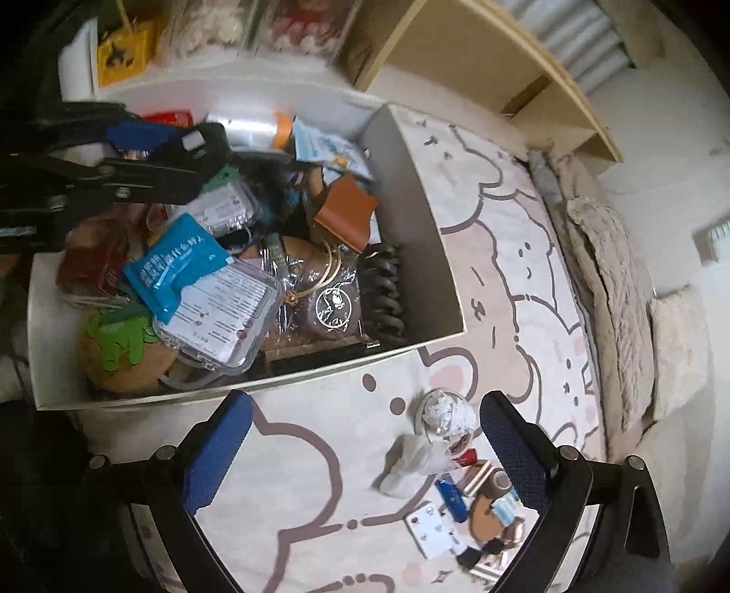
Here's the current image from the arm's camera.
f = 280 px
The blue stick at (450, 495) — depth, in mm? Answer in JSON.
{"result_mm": 285}
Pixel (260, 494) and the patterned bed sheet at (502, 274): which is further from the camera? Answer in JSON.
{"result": "patterned bed sheet at (502, 274)"}
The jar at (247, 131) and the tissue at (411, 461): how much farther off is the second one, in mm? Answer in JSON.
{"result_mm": 49}
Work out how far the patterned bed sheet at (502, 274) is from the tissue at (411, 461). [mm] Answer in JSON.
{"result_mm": 355}
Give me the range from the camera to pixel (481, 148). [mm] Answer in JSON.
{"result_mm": 524}
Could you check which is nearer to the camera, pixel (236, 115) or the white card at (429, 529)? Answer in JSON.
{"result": "pixel (236, 115)"}
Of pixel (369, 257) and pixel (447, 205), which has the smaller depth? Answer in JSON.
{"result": "pixel (369, 257)"}
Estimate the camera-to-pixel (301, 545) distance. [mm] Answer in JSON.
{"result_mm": 200}
